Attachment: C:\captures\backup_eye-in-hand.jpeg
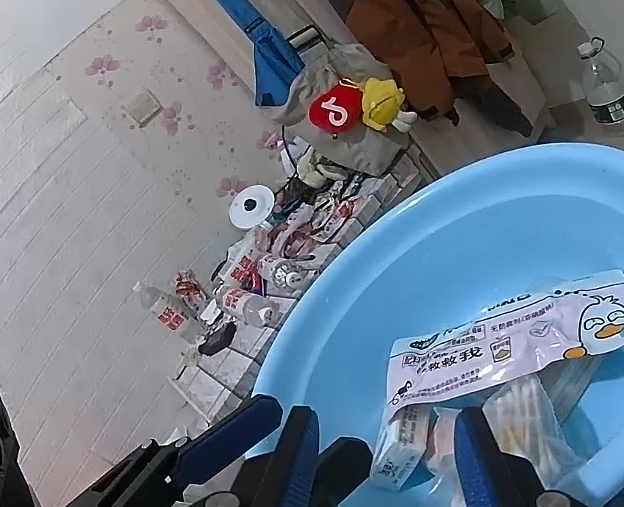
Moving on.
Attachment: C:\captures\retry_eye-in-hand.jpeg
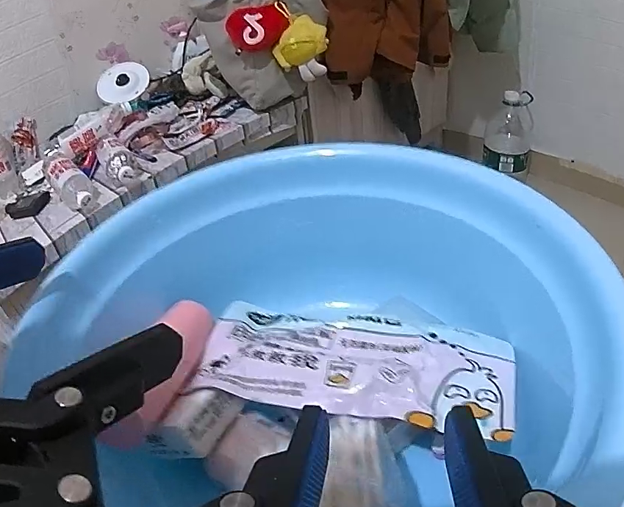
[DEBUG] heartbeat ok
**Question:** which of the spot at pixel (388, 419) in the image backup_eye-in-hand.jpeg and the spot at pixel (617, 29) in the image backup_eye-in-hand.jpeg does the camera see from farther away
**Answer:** The spot at pixel (617, 29) in the image backup_eye-in-hand.jpeg

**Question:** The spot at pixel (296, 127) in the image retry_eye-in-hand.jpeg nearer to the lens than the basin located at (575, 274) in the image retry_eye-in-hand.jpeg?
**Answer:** No

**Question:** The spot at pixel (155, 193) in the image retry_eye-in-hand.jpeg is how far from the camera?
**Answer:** 24.9 centimetres

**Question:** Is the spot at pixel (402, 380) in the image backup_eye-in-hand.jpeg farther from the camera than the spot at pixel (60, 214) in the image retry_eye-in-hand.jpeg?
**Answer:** No

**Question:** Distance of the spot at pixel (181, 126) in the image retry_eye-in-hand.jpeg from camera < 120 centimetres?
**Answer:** Yes

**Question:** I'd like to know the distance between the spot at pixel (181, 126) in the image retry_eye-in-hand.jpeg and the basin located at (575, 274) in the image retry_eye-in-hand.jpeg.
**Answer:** 91.7 centimetres

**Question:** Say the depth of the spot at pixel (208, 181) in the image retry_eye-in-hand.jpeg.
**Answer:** 26.0 centimetres

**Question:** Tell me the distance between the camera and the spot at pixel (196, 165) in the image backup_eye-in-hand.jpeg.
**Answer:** 126.4 centimetres

